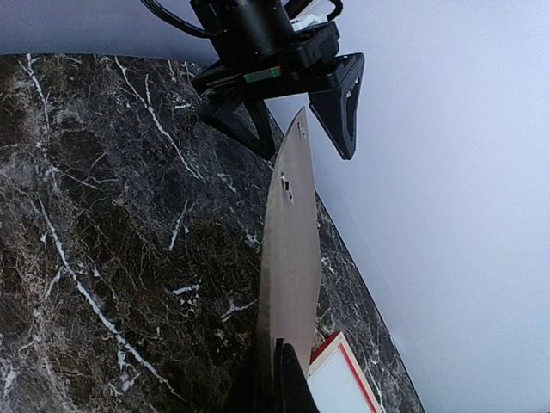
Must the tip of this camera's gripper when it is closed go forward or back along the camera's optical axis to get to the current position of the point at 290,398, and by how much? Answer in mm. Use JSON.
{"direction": "back", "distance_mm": 32}

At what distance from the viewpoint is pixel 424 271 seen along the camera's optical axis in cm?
55.7

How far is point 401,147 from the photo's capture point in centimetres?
54.4

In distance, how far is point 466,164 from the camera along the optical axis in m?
0.47

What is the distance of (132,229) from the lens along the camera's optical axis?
13.21 inches

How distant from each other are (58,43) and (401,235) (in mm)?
766

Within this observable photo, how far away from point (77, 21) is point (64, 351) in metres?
0.50

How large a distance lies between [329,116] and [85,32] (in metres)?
0.49

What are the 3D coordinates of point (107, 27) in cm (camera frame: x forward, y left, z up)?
(41.2, 28.9, 32.4)

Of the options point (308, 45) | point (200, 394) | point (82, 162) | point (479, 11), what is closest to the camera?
point (308, 45)

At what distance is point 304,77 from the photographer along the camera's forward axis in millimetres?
166

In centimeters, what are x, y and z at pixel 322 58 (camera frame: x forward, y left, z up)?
(17.0, -3.6, 9.5)

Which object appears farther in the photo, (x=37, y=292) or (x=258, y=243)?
(x=258, y=243)

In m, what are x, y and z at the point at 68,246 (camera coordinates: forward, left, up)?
(0.270, 0.218, -0.043)

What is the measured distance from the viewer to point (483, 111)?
426 millimetres

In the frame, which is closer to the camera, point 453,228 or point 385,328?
point 453,228

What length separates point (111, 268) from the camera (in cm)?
29.6

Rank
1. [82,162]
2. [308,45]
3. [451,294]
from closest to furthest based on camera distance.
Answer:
[308,45]
[82,162]
[451,294]

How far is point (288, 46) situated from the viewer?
0.17 m

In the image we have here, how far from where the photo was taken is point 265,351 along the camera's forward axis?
84 mm

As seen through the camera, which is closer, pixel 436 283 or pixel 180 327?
pixel 180 327

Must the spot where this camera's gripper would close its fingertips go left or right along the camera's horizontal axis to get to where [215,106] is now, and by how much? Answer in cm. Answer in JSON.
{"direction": "left", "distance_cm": 4.2}

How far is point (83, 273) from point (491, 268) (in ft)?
2.23

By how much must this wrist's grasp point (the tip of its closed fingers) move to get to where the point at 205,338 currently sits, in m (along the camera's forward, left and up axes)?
(0.239, 0.076, -0.109)

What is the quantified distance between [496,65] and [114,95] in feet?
2.20

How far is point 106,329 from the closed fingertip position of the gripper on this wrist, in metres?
0.25

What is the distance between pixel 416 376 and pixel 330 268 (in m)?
0.40
